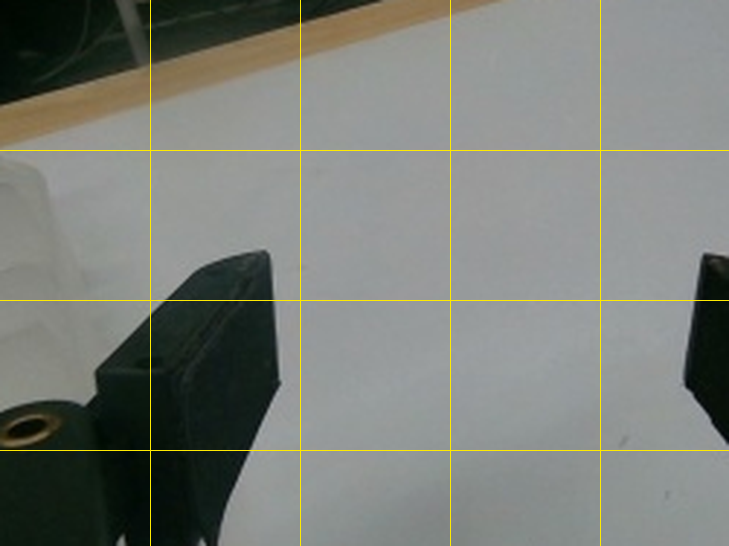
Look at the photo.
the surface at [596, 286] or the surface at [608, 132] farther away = the surface at [608, 132]
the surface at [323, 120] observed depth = 37.0 cm
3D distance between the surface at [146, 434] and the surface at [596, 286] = 23.1 cm
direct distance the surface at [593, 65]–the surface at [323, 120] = 17.9 cm
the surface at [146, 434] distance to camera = 7.1 cm
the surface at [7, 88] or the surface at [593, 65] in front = the surface at [593, 65]
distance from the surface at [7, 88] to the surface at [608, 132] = 140.1 cm
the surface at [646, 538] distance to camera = 19.3 cm
